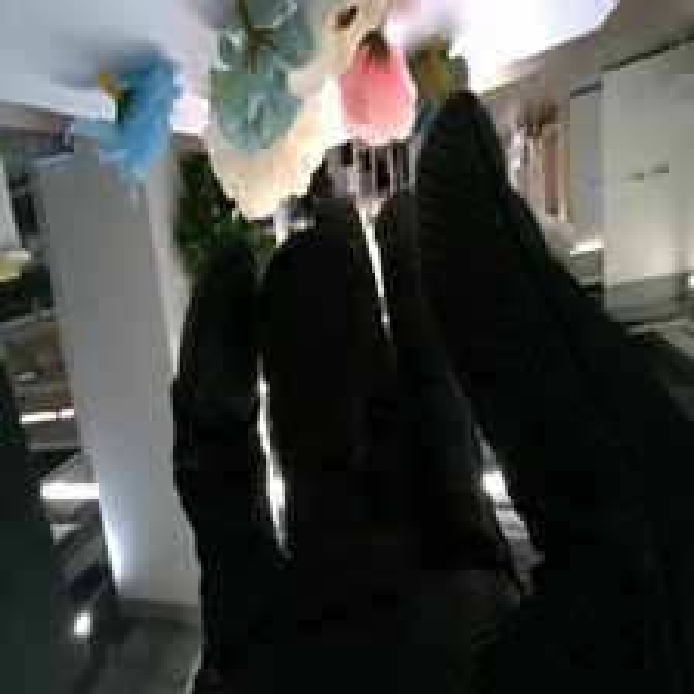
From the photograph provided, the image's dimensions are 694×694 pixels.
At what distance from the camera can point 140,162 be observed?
0.165 m

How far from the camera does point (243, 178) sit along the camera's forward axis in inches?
7.85

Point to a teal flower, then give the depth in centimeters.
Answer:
[258, 100], 14.4 centimeters

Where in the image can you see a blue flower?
[144, 116]

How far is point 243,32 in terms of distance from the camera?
154 mm

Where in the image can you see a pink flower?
[376,97]

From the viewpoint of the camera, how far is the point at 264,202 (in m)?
0.208
